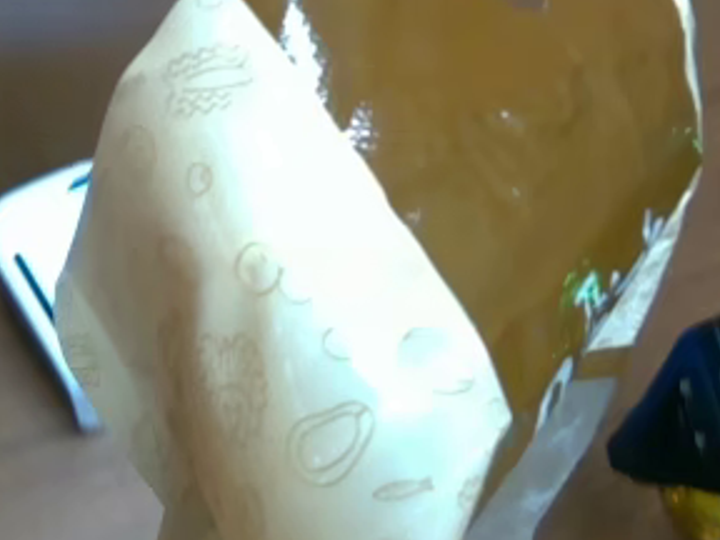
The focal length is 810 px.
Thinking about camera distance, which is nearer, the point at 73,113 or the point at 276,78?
the point at 276,78

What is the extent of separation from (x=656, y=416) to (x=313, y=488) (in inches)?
11.67

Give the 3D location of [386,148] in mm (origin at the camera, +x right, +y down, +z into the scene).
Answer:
(3, -13, 89)

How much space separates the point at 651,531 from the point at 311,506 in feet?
1.667

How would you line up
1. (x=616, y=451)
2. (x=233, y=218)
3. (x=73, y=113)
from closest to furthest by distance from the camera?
(x=233, y=218), (x=616, y=451), (x=73, y=113)

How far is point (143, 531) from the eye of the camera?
44.0cm

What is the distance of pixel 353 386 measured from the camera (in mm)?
77

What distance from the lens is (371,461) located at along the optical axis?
0.075m

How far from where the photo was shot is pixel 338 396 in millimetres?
76

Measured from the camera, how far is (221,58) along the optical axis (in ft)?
0.283

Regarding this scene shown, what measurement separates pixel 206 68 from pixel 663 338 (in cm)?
58.2

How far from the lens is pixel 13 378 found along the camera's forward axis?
46.8cm

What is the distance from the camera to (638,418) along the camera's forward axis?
0.352 m

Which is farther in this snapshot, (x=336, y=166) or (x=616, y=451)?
(x=616, y=451)

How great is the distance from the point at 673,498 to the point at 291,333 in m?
0.514

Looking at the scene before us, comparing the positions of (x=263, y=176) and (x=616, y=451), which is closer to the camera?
(x=263, y=176)

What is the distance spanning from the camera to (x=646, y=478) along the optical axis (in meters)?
0.348

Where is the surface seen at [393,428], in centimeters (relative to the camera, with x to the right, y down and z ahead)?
(0.3, 1.5, 7.6)

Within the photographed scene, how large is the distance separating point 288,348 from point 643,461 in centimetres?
30.9

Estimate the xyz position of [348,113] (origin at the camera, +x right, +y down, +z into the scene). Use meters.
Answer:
(-0.001, -0.017, 0.089)

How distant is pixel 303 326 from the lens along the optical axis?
0.254ft

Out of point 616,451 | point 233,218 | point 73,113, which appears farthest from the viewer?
point 73,113
